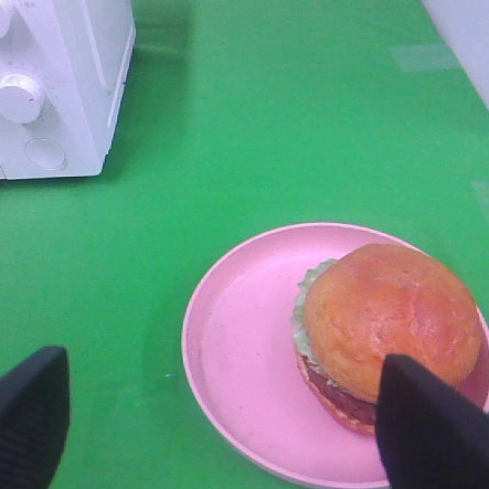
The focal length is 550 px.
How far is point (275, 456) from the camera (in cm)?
35.3
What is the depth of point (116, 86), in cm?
58.3
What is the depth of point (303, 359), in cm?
36.4
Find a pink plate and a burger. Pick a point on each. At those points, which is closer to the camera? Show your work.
Pink plate: pixel (248, 389), depth ≈ 38.4 cm
Burger: pixel (381, 300), depth ≈ 31.5 cm
Compare the depths: 31.5 < 38.4
Closer: burger
